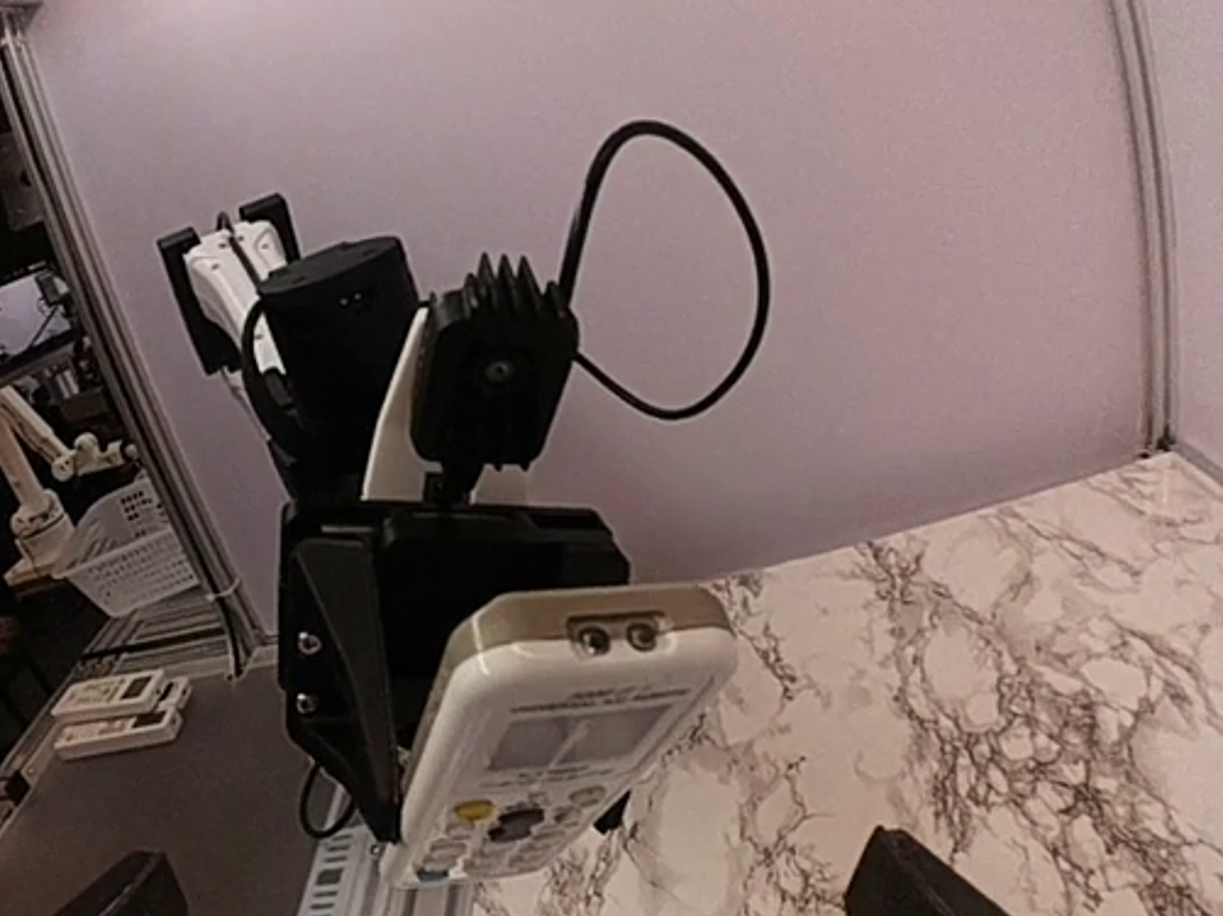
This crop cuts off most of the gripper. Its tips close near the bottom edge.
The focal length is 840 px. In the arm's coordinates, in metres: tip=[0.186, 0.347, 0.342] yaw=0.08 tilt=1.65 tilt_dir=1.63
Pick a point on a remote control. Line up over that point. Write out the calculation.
Remote control: at (562, 694)
Where the gripper would land: below the picture
Gap right in the picture ≈ 0.008 m
Gap up in the picture ≈ 0.039 m
Picture right, in the arm's axes = (cos(yaw), sin(yaw)) = (cos(0.08), sin(0.08)) = (0.997, 0.080)
Picture up, in the arm's axes = (-sin(yaw), cos(yaw)) = (-0.080, 0.997)
Move = gap right · picture right + gap up · picture up = 0.008 · (0.997, 0.080) + 0.039 · (-0.080, 0.997) = (0.005, 0.040) m
New position = tip + move = (0.186, 0.347) + (0.005, 0.040) = (0.191, 0.387) m
Distance to move = √(0.005² + 0.040²) = 0.040 m
Lined up before the move (within 0.02 m)? 0.040 ≥ 0.02, so no
